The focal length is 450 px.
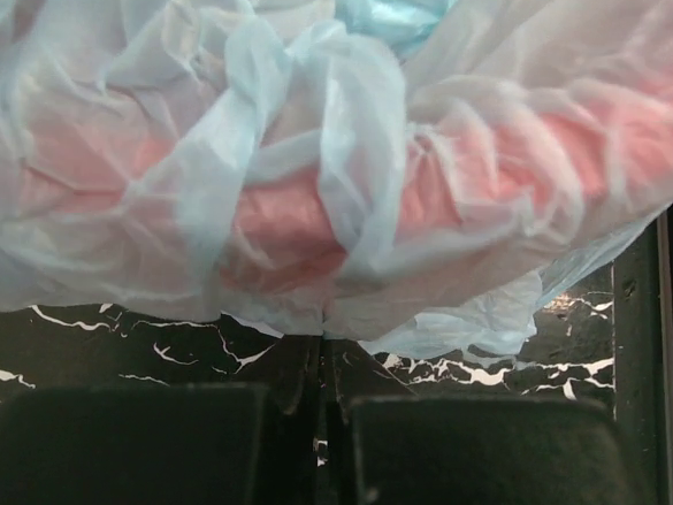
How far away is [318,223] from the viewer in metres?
0.090

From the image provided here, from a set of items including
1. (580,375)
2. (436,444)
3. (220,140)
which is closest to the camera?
(436,444)

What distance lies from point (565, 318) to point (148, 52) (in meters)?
0.260

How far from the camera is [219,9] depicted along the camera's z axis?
98mm

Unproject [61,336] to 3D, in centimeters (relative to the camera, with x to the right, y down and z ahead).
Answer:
(-16.3, 5.0, 26.1)

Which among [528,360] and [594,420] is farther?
[528,360]

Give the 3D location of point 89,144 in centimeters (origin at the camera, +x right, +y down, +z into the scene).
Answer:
(-5.1, -2.2, 9.2)

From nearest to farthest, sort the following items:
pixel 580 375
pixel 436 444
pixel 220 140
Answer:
pixel 436 444, pixel 220 140, pixel 580 375

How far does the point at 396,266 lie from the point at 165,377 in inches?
8.28

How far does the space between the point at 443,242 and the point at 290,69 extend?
0.048 m

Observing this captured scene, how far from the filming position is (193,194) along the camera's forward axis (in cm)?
9.0

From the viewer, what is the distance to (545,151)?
0.088 m

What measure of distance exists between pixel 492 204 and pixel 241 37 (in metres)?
0.063

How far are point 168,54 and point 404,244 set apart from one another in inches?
2.48

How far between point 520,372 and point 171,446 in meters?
0.258

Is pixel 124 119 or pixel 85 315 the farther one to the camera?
pixel 85 315

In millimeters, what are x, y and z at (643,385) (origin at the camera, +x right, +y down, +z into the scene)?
(182, 79, 262)

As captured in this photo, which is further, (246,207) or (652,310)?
(652,310)

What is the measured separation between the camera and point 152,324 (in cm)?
26.3

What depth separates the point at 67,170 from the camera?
0.309ft

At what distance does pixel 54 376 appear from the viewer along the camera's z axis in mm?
256

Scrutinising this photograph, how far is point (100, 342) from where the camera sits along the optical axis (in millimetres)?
261

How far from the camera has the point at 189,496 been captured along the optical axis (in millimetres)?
35
